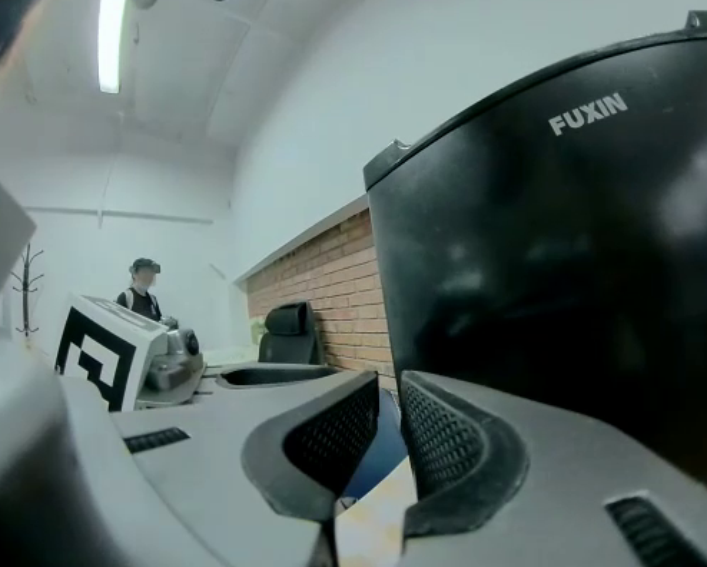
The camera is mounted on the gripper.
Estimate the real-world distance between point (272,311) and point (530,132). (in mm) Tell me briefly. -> Somewhere around 1314 mm.
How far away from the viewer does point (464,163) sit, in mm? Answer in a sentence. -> It's 132 mm away.
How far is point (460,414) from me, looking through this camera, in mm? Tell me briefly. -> Approximately 65 mm.
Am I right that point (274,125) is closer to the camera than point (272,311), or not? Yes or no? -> No
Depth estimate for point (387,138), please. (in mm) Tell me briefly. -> Somewhere near 631 mm.
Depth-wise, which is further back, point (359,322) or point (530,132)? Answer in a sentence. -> Point (359,322), it's more distant.
